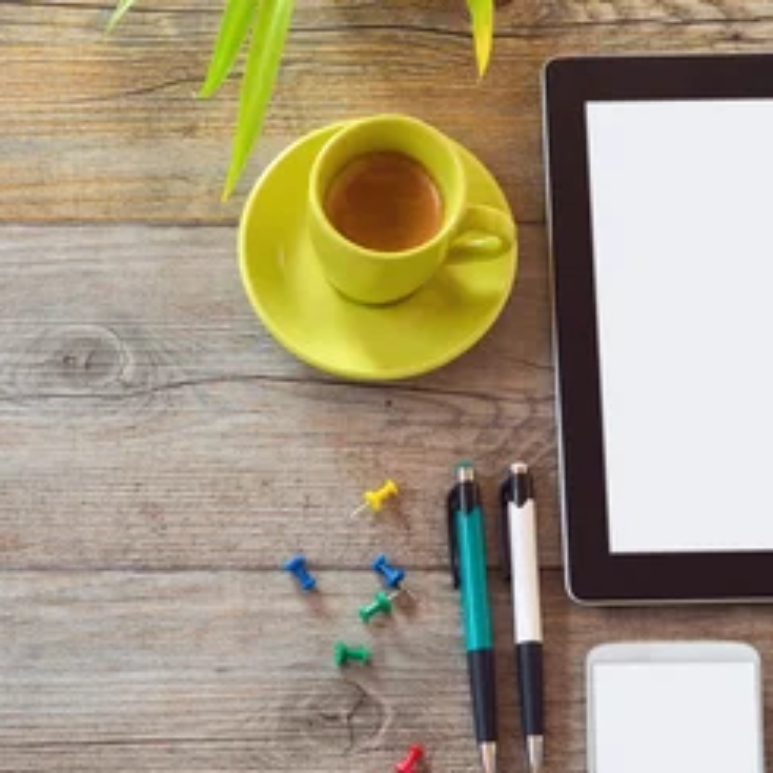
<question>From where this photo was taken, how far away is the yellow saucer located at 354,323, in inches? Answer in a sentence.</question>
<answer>The scene depth at the yellow saucer located at 354,323 is 44.2 inches.</answer>
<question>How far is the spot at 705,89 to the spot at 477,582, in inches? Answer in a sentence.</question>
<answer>The spot at 477,582 lies at a distance from the spot at 705,89 of about 9.7 inches.</answer>
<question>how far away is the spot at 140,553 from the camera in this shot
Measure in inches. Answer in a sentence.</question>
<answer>From the viewpoint of this photo, the spot at 140,553 is 44.5 inches away.</answer>
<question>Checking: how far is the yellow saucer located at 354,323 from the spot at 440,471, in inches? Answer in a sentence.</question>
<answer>The actual distance between the yellow saucer located at 354,323 and the spot at 440,471 is close to 3.0 inches.</answer>
